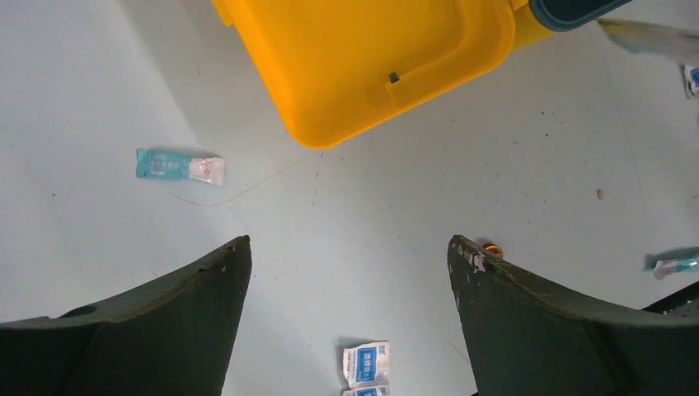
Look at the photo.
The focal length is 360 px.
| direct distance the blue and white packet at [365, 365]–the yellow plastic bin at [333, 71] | 11.1 inches |
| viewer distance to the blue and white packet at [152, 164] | 12.0 inches |
